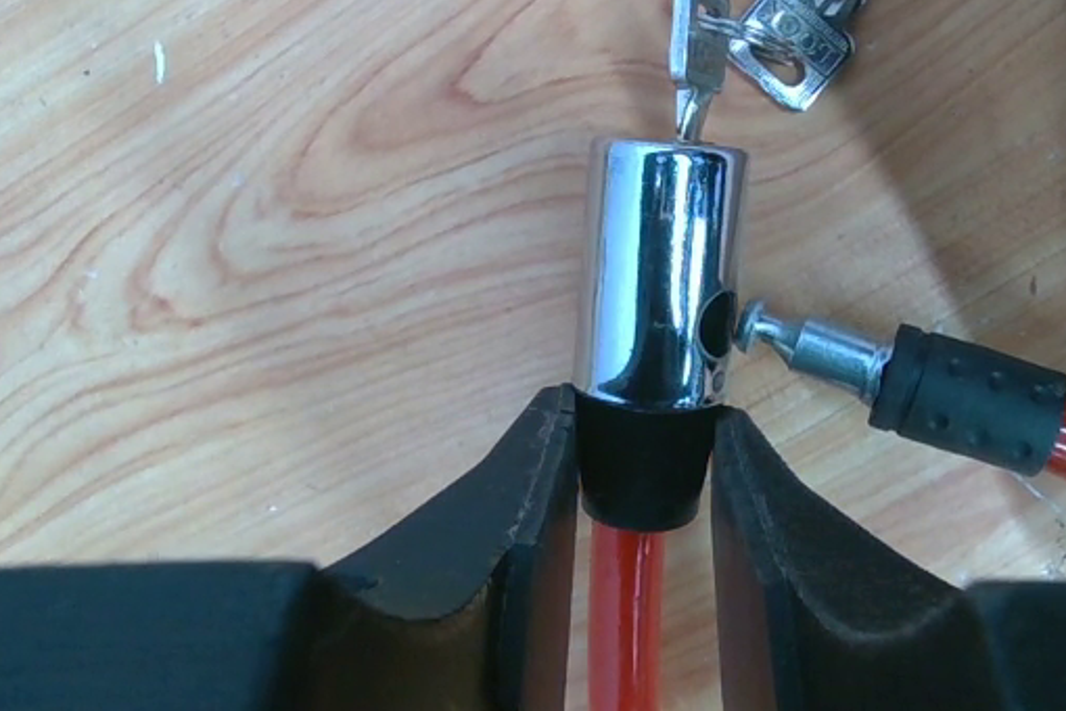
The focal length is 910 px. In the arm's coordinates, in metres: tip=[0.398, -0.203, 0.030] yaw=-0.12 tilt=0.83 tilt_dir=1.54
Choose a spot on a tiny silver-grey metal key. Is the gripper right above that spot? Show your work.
Tiny silver-grey metal key: at (805, 9)
Spot straight below the gripper: (649, 422)
Error right in the picture ≈ 0.025 m
Error up in the picture ≈ 0.069 m
Picture right, in the arm's axes = (cos(yaw), sin(yaw)) = (cos(-0.12), sin(-0.12)) = (0.993, -0.120)
Picture up, in the arm's axes = (-sin(yaw), cos(yaw)) = (0.120, 0.993)
Move = error right × picture right + error up × picture up = 0.025 × (0.993, -0.120) + 0.069 × (0.120, 0.993) = (0.033, 0.066) m
New position = tip + move = (0.398, -0.203) + (0.033, 0.066) = (0.431, -0.137) m
Length of the move = √(0.033² + 0.066²) = 0.074 m
Lined up (within 0.02 m)? 0.074 ≥ 0.02, so no
